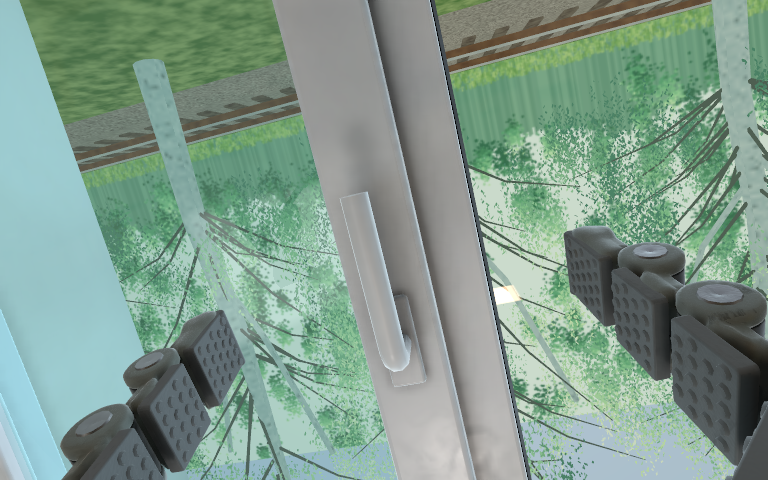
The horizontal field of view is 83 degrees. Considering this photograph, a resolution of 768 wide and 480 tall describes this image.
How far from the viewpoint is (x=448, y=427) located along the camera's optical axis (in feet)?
1.098

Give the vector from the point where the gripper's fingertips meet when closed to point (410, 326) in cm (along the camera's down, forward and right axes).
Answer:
(4.2, 16.5, 1.6)

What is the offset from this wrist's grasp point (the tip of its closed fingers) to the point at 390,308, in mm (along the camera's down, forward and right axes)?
(23, 124, 0)

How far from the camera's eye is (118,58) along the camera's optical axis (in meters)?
5.323

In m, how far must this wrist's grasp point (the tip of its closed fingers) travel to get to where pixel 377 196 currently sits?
0.166

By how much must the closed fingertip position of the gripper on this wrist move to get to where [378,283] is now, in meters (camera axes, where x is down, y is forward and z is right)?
(0.006, 0.119, -0.007)

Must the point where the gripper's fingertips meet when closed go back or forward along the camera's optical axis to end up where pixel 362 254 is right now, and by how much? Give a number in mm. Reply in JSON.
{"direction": "forward", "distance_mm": 116}

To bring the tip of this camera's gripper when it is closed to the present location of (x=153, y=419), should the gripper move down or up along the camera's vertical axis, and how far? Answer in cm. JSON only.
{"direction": "down", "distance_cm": 2.4}

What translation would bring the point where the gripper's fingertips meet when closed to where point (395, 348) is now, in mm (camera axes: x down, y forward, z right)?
(49, 127, 4)

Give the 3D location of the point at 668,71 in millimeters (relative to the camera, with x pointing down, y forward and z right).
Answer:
(-4545, 11633, 7674)

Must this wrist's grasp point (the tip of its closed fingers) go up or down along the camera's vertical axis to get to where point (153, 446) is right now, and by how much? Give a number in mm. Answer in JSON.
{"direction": "down", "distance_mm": 33}

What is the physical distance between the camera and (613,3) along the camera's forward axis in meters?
7.979

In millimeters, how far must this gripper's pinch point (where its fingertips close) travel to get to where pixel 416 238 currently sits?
163

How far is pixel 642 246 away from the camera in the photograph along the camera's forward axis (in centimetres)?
11.4

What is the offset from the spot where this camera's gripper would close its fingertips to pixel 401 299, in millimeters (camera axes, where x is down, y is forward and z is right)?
(22, 162, 9)

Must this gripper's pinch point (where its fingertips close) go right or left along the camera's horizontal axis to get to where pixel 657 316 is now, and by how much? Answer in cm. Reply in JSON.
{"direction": "right", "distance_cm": 5.7}

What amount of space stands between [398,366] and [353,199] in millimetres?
112

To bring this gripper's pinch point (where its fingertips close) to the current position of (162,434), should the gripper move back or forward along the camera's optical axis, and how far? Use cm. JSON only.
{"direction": "back", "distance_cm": 4.0}

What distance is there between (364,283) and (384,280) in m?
0.013
